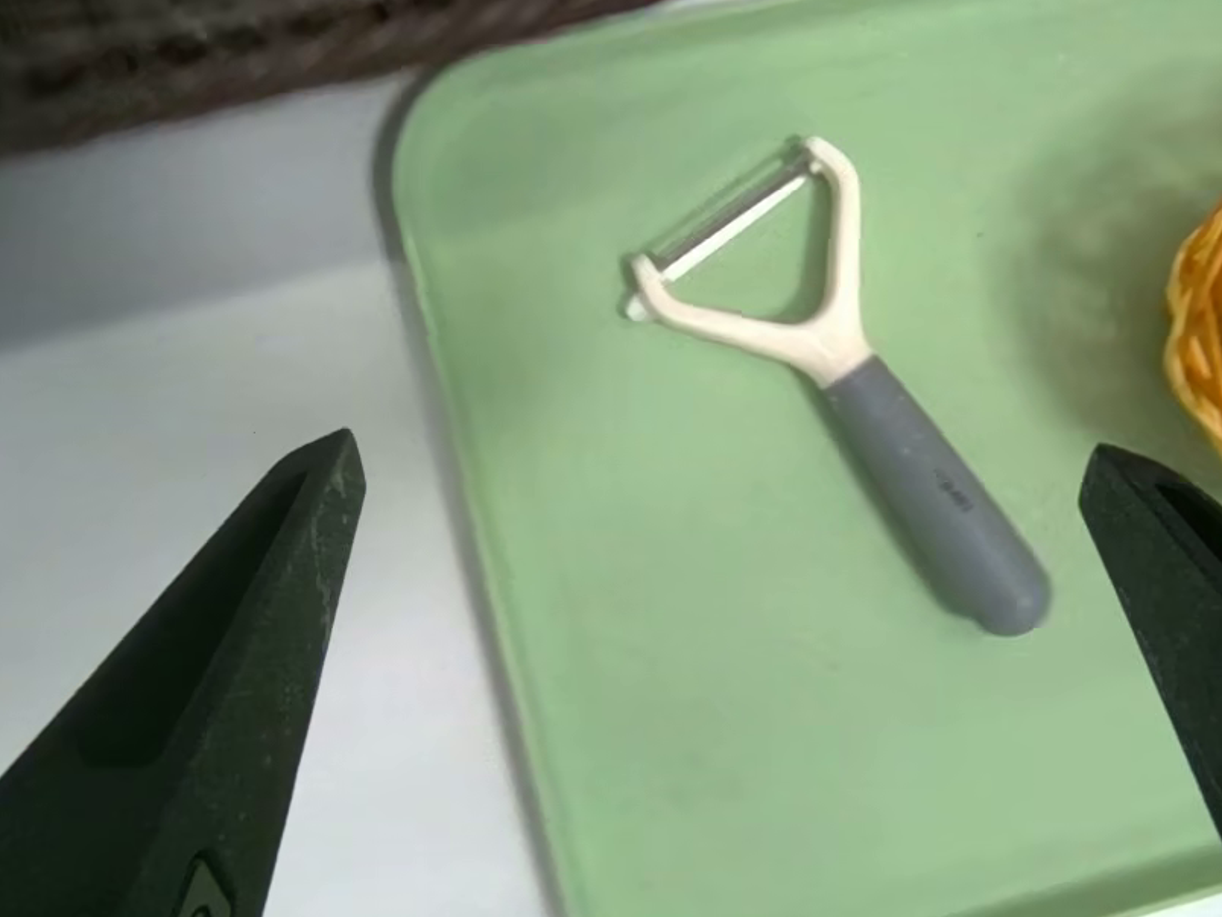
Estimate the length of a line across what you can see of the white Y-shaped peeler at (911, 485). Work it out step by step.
Real span ~ 13.8 cm
Edges: (722, 213), (1014, 634)
Span in the image = sqrt((1014 - 722)**2 + (634 - 213)**2) = 512 px
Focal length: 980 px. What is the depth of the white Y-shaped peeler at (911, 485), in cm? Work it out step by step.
Distance = focal length * real span / span in the image = 980 * 13.8 / 512 = 26.4 cm
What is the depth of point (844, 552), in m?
0.274
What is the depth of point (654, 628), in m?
0.271
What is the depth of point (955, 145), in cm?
27.3
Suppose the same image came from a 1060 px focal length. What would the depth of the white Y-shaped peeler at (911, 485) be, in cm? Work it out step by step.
Distance = focal length * real span / span in the image = 1060 * 13.8 / 512 = 28.6 cm
